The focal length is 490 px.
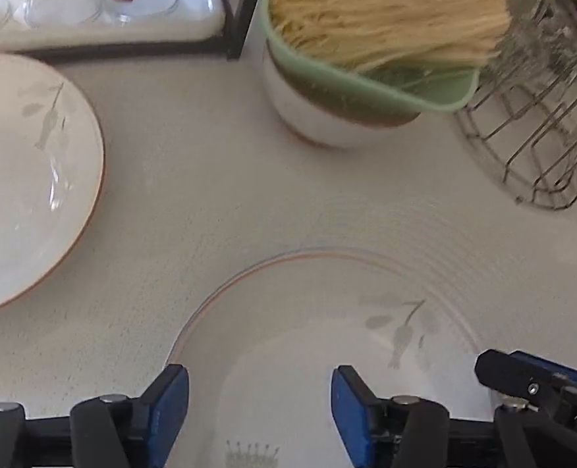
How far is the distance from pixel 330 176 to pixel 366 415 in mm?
255

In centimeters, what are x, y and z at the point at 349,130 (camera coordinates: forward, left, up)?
(29.4, -3.7, 6.3)

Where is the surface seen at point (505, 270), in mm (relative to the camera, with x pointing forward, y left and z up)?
(363, -171, -27)

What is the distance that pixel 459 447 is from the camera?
93 mm

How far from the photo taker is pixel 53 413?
22.5 cm

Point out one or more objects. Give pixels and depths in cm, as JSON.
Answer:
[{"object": "noodle bowl", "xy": [367, 26], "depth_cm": 26.7}, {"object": "counter", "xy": [196, 165], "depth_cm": 31.9}]

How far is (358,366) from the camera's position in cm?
27.6

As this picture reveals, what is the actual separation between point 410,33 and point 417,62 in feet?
0.066

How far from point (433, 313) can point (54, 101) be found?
0.854 feet

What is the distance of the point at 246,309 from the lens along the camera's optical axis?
0.841 feet

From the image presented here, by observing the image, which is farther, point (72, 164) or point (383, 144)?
point (383, 144)

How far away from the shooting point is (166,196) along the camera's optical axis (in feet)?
0.993

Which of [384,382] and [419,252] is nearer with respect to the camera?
[384,382]

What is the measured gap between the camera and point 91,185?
0.826 feet

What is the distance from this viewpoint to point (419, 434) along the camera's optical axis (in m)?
0.087

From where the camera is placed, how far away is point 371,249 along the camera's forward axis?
0.331 m

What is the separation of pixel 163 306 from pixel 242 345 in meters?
0.052

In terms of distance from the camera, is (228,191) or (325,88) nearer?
(325,88)
